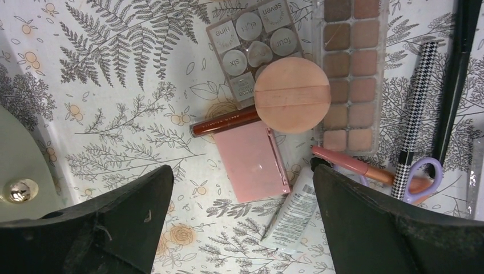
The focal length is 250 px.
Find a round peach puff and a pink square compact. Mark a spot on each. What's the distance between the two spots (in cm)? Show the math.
Round peach puff: pixel (292, 95), depth ≈ 18.8 cm
Pink square compact: pixel (251, 163), depth ≈ 22.5 cm
Offset in the image plane ≈ 6.3 cm
Depth offset = 22.5 - 18.8 = 3.7 cm
Distance = sqrt(offset in the image plane^2 + depth offset^2) = sqrt(6.3^2 + 3.7^2) = 7.3 cm
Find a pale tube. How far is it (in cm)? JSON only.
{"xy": [294, 214], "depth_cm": 23.1}
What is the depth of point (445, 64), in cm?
18.9
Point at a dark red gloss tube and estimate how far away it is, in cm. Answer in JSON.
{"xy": [225, 121], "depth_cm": 21.5}
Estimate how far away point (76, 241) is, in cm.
6.5
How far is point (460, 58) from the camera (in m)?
0.18
